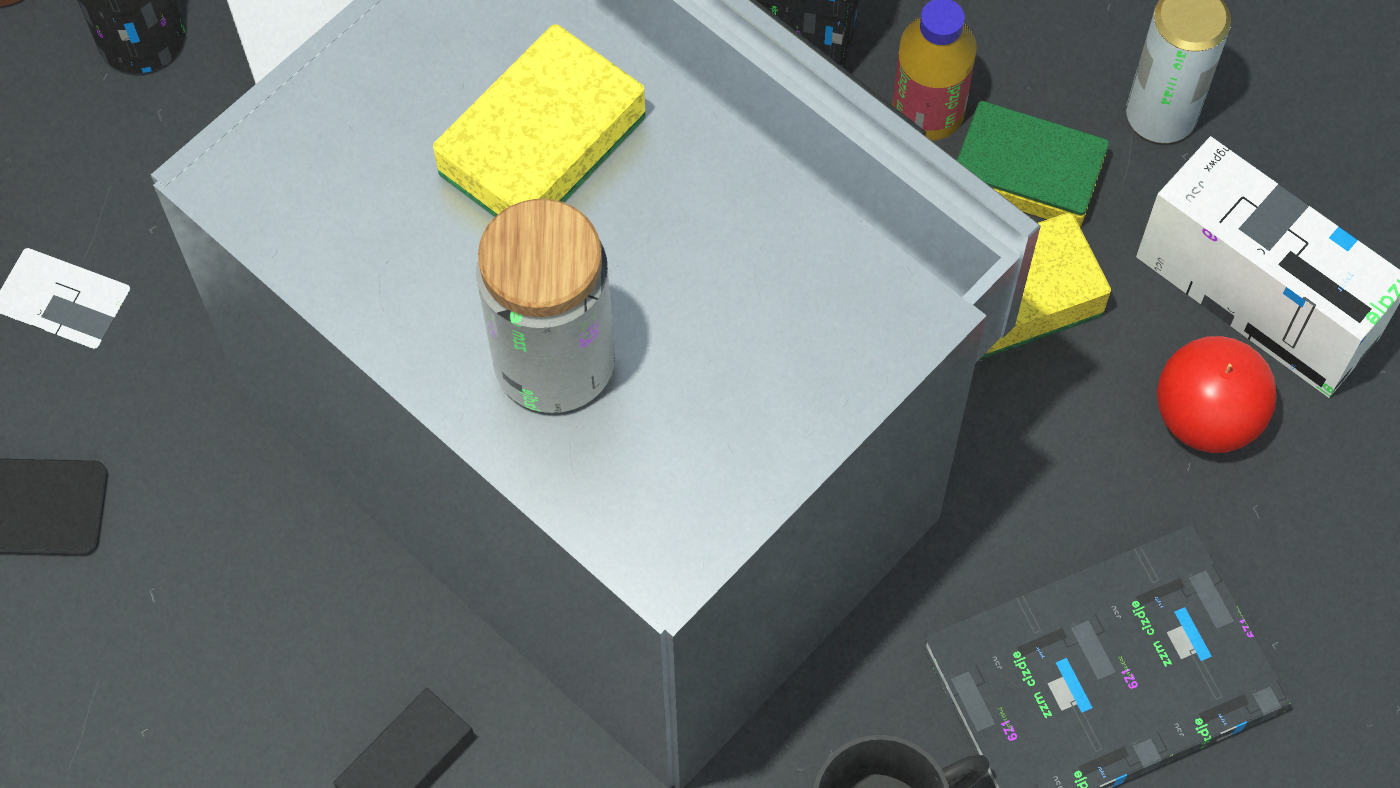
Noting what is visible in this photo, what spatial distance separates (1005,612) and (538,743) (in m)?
0.322

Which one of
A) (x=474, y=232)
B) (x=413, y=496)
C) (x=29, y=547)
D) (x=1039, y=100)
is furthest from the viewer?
(x=1039, y=100)

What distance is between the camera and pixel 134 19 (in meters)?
1.758

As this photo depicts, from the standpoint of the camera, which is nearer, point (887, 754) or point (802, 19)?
point (887, 754)

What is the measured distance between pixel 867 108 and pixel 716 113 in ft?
0.303

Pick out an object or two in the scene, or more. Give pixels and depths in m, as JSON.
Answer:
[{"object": "bottle", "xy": [935, 69], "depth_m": 1.716}, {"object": "can", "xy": [1177, 68], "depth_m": 1.700}]

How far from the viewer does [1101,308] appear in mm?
1723

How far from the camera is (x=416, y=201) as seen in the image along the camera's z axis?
1420mm

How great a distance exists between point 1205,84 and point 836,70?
377mm

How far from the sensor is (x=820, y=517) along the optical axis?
139.6cm

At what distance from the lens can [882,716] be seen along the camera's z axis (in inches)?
63.68

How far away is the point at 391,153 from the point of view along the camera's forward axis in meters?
1.434

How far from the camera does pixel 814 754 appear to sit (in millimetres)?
1607

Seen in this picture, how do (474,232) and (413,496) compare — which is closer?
(474,232)

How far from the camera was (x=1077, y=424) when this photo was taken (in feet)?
5.590

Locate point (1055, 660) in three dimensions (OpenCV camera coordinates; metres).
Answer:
(0.235, 0.176, 1.613)

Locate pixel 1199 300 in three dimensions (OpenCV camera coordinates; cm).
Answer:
(35.6, -6.7, 173.8)

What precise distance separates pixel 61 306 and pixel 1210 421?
810 millimetres
